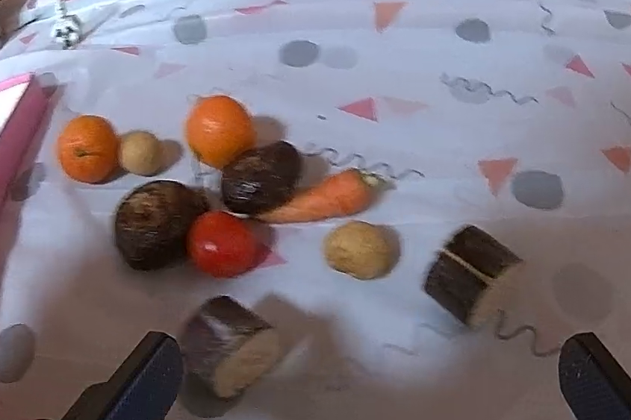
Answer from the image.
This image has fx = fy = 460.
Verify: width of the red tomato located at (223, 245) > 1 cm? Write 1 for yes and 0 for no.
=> 1
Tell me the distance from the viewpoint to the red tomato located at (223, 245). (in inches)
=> around 7.5 in
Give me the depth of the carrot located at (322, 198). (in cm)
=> around 21.9 cm
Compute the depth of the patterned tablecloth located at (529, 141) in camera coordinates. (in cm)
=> around 27.1 cm
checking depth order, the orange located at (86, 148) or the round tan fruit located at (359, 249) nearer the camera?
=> the round tan fruit
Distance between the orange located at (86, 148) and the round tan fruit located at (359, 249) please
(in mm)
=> around 163 mm
